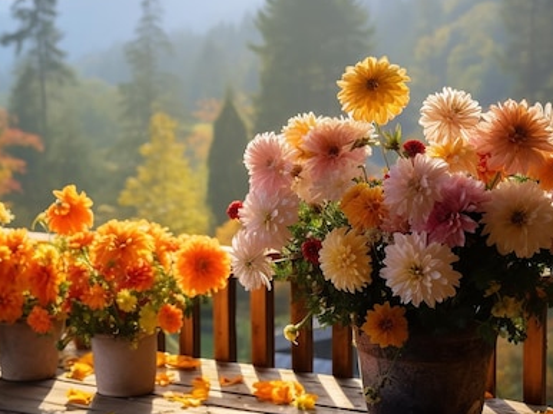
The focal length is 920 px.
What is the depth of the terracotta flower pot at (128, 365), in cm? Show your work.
Edges: (93, 365), (156, 365)
True span ≈ 13.6 cm
Span in the image = 156 - 93 = 63 px
Depth = focal length · true span / span in the image = 920 · 13.6 / 63 = 198.6 cm
